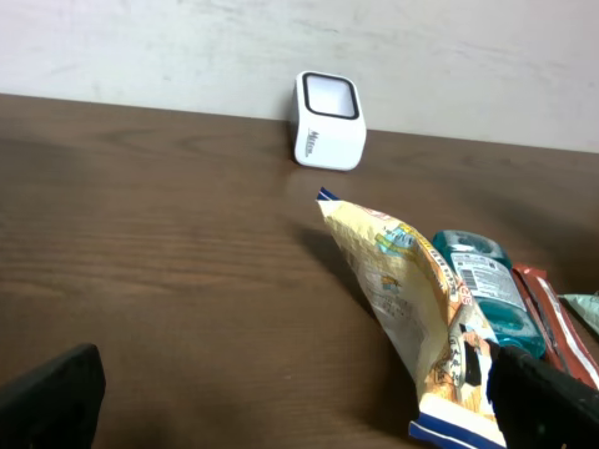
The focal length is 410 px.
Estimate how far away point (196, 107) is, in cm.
58.1
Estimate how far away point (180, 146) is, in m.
0.49
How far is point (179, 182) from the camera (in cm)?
43.1
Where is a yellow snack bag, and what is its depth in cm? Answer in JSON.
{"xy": [428, 312], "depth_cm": 24.5}
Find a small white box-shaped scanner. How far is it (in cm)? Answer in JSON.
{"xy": [328, 124], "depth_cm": 49.5}
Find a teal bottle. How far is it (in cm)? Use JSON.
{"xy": [478, 260], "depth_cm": 36.6}
